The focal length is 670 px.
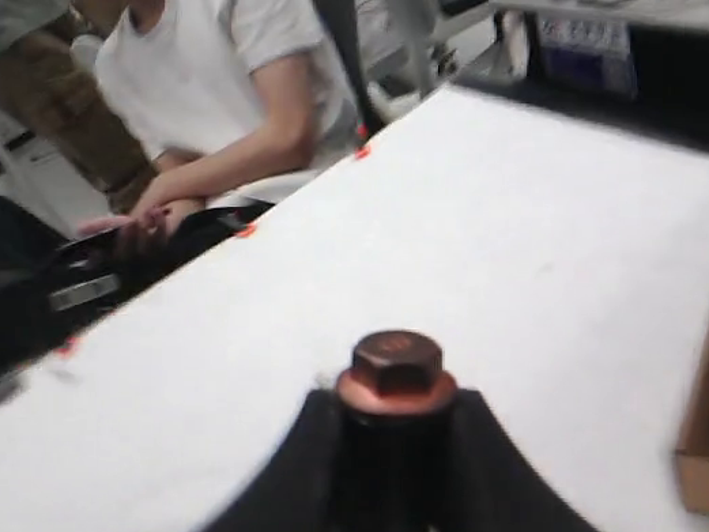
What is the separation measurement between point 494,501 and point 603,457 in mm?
273

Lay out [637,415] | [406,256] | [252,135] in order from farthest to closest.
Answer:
1. [252,135]
2. [406,256]
3. [637,415]

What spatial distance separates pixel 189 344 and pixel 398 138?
346 millimetres

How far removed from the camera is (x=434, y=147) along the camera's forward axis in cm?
70.8

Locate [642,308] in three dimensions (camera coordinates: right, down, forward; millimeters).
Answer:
(172, 25, 388)

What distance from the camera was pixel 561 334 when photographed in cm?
40.3

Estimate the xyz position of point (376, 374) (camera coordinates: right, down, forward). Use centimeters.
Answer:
(0.3, 1.6, 10.0)

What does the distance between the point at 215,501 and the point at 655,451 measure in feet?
0.873

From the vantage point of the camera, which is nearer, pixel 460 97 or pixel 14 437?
pixel 14 437

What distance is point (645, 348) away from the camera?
0.363m

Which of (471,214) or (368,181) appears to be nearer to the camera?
(471,214)

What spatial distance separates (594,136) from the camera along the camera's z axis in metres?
0.576

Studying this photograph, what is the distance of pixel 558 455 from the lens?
335mm

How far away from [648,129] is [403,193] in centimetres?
23.0

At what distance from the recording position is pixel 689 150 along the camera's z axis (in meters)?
0.495

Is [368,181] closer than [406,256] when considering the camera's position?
No

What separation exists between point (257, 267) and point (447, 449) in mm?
576

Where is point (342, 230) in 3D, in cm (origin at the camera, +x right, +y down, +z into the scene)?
(-1.2, -3.5, 64.8)

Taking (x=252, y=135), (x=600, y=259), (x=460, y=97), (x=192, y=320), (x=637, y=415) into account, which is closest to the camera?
(x=637, y=415)

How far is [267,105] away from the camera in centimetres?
93.3

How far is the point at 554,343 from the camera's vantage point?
0.399m

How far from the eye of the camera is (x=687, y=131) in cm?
51.8

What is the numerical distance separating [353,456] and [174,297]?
2.049 feet
